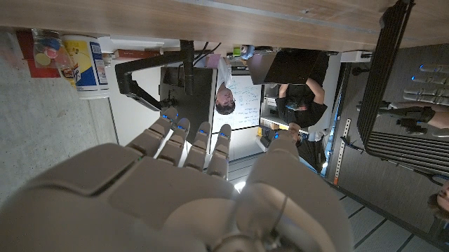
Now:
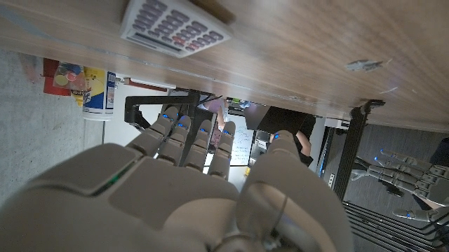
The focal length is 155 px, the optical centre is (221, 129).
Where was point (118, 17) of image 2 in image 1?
out of view
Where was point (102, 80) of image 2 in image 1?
[86, 53]
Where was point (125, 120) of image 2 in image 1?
[121, 92]
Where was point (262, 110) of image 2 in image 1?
[268, 59]
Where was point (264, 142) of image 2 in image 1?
[274, 99]
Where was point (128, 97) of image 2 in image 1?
[117, 65]
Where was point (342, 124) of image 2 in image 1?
[363, 55]
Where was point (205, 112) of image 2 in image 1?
[203, 70]
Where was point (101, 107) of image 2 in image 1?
[94, 83]
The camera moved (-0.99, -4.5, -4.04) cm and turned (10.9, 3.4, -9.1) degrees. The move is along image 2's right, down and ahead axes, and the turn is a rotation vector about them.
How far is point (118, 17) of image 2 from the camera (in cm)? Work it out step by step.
In image 1: out of view, so can't triangulate
Estimated depth ~ 11.7 cm
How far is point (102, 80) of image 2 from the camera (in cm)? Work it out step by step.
In image 1: (86, 53)
Lens distortion: small, but non-square pixels can throw off triangulation
Estimated depth ~ 64.1 cm
